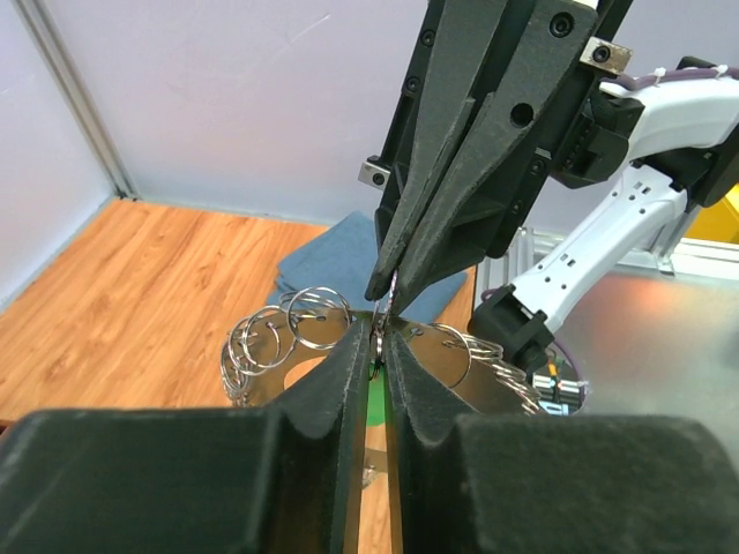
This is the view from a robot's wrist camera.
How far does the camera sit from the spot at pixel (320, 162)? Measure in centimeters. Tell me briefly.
79.2 centimeters, roughly.
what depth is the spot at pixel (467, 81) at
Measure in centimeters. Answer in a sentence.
The spot at pixel (467, 81) sits about 15.4 centimeters away.
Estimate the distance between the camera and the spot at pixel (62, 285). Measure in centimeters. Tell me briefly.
Estimated at 72.5 centimeters.
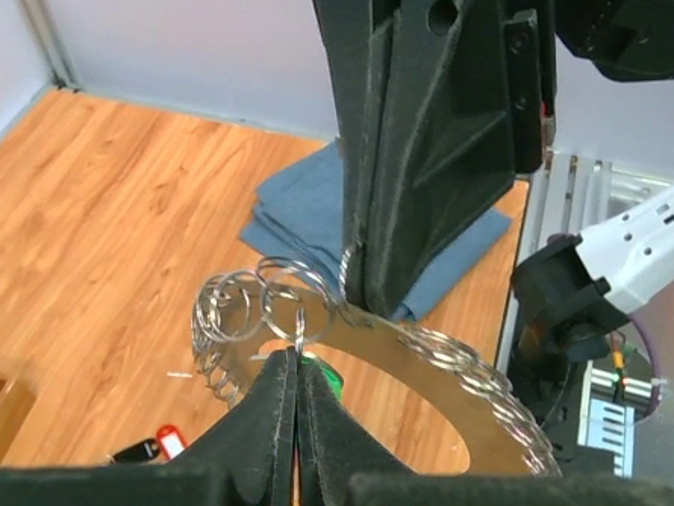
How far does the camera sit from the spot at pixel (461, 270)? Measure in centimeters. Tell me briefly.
64.8 centimeters, roughly.
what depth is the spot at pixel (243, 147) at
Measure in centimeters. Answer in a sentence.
The spot at pixel (243, 147) sits about 80.0 centimeters away.
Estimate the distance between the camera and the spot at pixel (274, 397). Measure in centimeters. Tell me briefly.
Estimated at 10.8 centimeters.
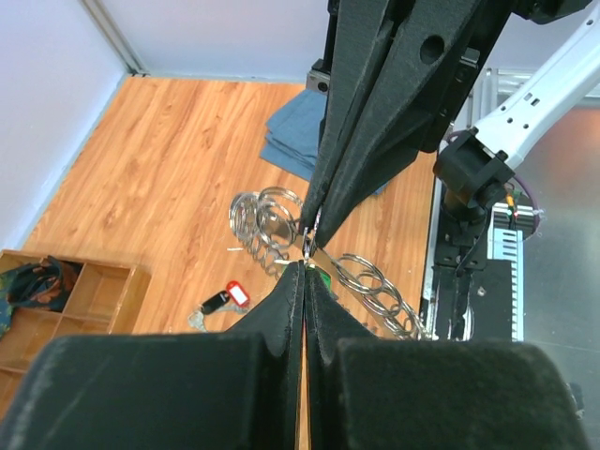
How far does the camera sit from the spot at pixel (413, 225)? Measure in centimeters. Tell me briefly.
56.7 centimeters, roughly.
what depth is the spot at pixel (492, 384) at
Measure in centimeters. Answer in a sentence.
The spot at pixel (492, 384) sits about 3.2 centimeters away.
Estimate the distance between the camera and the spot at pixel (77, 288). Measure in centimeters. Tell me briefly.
Estimated at 55.8 centimeters.
